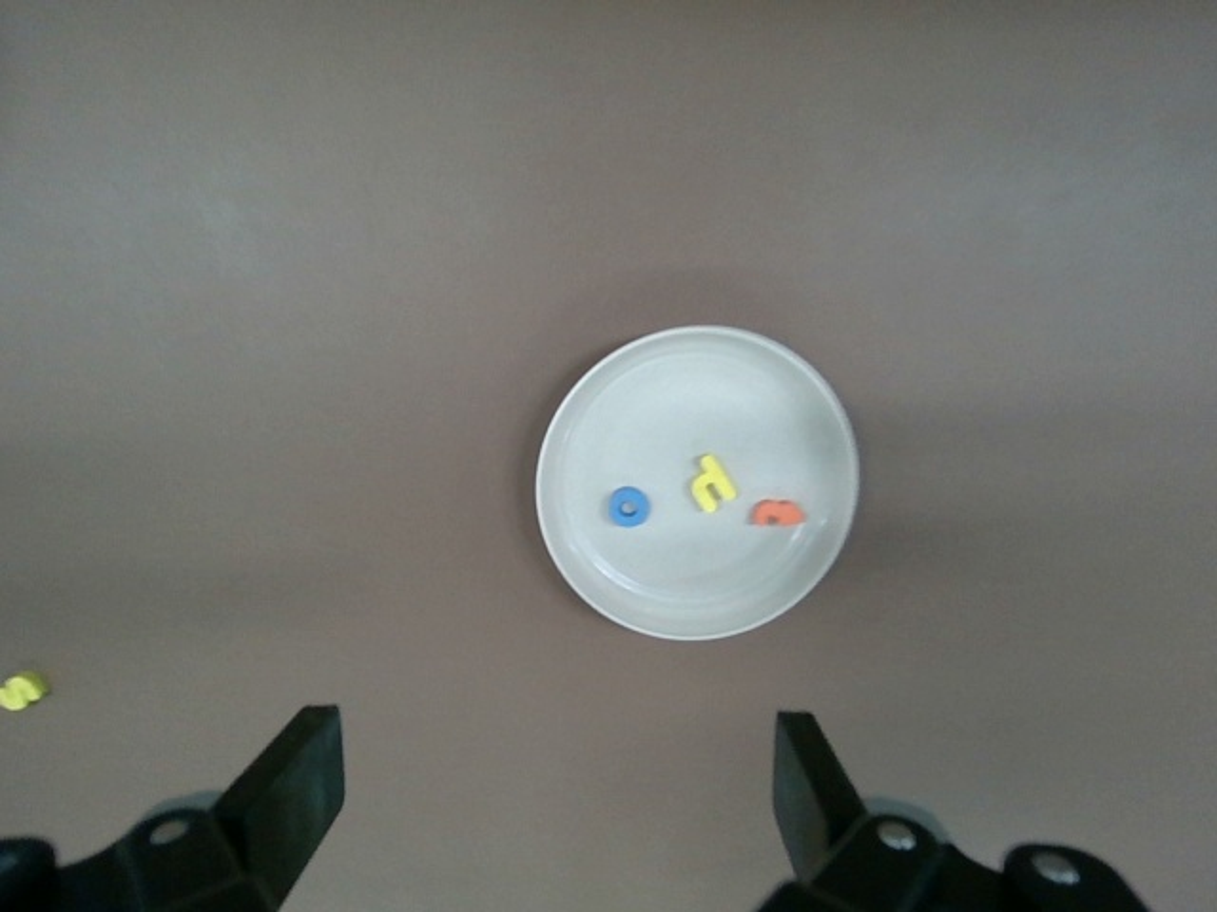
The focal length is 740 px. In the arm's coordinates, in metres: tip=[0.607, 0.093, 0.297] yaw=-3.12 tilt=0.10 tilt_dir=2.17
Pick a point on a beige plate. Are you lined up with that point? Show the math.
Beige plate: at (693, 392)
Where the gripper would land: (565, 462)
Offset right in the picture ≈ 0.080 m
Offset up in the picture ≈ 0.041 m
Picture right, in the arm's axes = (cos(yaw), sin(yaw)) = (cos(-3.12), sin(-3.12)) = (-1.000, -0.022)
Picture up, in the arm's axes = (-sin(yaw), cos(yaw)) = (0.022, -1.000)
Move = offset right * picture right + offset up * picture up = 0.080 * (-1.000, -0.022) + 0.041 * (0.022, -1.000) = (-0.079, -0.043) m
New position = tip + move = (0.607, 0.093) + (-0.079, -0.043) = (0.528, 0.050) m
Distance to move = sqrt((-0.079)^2 + (-0.043)^2) = 0.090 m
Lined up (within 0.02 m)? 0.090 >= 0.02, so no
